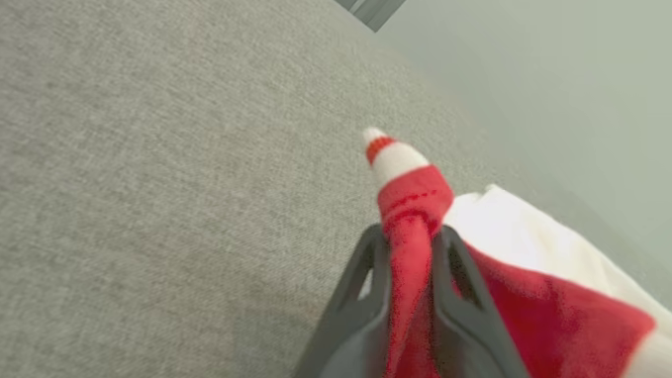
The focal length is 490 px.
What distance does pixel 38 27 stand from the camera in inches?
6.33

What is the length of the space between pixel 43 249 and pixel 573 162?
2.819ft

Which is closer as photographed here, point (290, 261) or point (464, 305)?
point (464, 305)

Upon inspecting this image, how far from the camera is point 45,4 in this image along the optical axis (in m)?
0.17

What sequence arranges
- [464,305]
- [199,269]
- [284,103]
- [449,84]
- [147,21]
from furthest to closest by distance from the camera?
1. [449,84]
2. [284,103]
3. [147,21]
4. [199,269]
5. [464,305]

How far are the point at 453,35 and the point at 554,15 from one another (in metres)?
0.14

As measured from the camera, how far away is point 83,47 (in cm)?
16.7

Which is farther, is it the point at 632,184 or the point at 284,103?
the point at 632,184

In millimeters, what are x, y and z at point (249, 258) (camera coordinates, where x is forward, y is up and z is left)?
(159, -23, 27)

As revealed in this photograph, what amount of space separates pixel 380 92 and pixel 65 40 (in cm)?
16.5

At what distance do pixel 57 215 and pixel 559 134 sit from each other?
0.80 m

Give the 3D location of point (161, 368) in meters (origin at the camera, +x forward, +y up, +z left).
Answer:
(0.125, -0.045, 0.044)

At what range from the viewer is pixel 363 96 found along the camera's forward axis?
26.8cm

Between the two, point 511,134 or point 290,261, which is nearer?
point 290,261

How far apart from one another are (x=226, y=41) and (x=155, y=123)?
0.218 feet

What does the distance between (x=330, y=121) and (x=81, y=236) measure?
0.413ft

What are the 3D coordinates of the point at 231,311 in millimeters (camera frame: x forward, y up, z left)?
(145, -36, 30)

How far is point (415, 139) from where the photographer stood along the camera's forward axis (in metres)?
0.28

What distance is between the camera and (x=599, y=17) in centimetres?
63.6

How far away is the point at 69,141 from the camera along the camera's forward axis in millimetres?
145

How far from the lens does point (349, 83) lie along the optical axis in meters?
0.27

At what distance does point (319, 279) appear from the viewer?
0.561 feet

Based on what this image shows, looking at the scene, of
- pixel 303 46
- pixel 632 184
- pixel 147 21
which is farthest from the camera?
pixel 632 184
